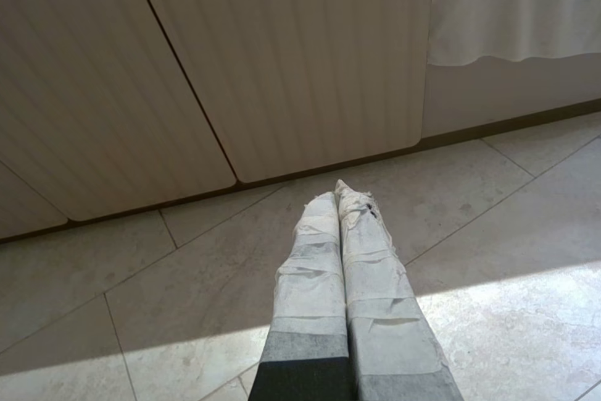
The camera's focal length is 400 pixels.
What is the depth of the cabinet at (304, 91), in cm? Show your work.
Real size: about 42.7 cm
Endpoints: (195, 91), (424, 91)
Size in pixels = 424 - 195 = 229 px
Distance = focal length * real size / size in pixels = 400 * 42.7 / 229 = 74.6 cm
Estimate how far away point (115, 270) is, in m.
0.912
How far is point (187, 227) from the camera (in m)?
0.943
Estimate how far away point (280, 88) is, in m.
0.719
